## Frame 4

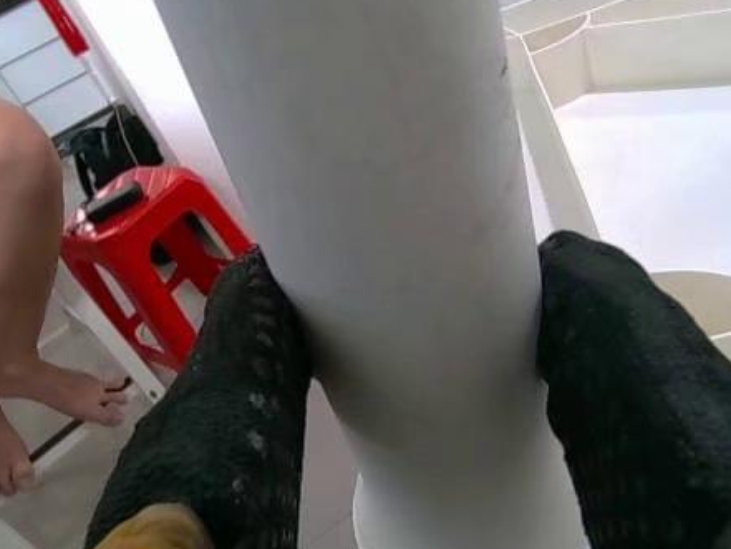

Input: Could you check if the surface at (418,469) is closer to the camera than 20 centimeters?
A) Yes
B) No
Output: A)
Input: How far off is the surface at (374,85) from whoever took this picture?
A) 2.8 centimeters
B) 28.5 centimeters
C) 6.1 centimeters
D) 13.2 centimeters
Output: C)
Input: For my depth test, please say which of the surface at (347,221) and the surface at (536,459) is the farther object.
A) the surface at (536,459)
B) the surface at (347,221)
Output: A)
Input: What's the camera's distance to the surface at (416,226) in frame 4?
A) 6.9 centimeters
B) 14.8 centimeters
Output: A)
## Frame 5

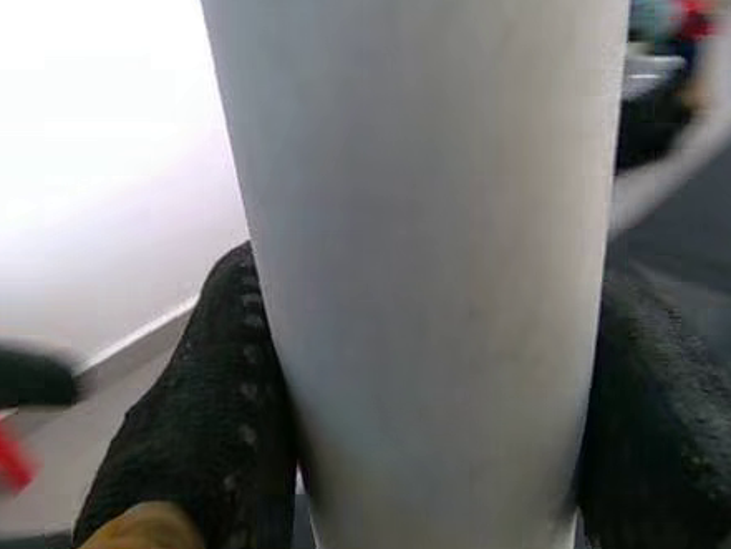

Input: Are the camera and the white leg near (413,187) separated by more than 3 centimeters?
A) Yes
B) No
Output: A)
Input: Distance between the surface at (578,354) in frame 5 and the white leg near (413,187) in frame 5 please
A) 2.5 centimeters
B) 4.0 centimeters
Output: A)
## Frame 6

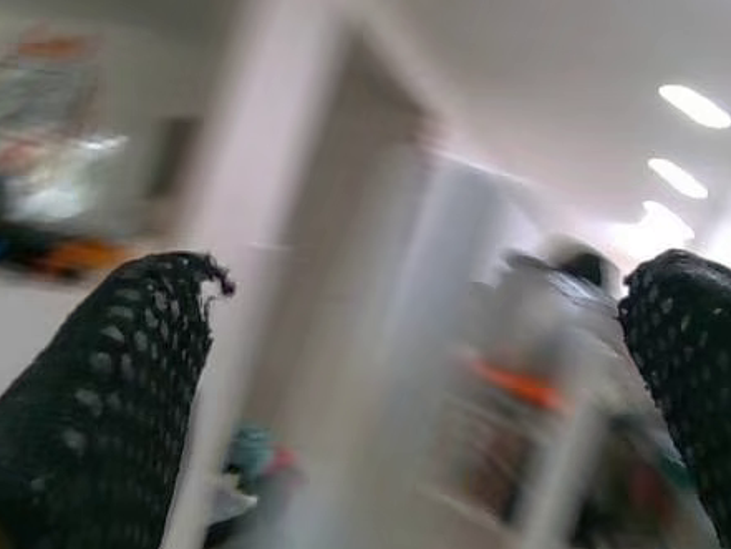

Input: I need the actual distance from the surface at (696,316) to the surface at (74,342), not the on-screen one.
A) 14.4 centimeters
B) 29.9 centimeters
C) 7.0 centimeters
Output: C)
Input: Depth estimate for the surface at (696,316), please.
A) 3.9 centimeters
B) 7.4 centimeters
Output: B)
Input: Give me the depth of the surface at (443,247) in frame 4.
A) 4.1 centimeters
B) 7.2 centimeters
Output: B)
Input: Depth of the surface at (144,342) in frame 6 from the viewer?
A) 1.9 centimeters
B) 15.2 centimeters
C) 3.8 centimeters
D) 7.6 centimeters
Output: D)
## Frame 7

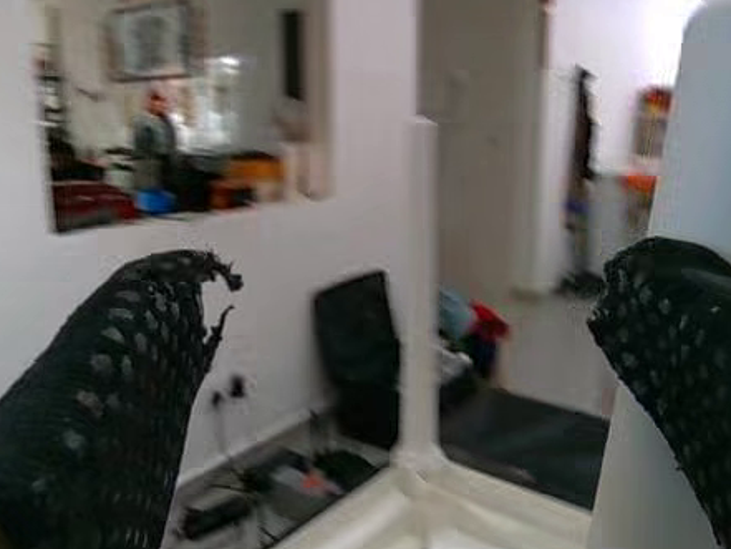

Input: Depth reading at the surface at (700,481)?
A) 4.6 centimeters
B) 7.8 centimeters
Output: B)
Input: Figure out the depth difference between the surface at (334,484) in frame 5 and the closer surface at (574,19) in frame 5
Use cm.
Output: 2.2 centimeters.
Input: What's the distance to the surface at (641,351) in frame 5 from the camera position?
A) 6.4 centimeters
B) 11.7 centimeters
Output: A)
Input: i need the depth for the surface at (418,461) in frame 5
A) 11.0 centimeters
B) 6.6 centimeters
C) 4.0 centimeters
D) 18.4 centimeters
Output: B)
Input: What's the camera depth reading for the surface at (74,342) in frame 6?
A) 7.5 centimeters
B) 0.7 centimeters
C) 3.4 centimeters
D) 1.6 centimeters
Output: A)
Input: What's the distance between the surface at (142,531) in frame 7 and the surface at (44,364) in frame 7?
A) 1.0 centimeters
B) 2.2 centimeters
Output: B)
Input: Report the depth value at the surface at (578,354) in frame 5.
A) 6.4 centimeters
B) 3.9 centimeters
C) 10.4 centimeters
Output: A)
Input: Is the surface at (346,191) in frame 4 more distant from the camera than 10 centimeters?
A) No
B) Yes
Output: A)
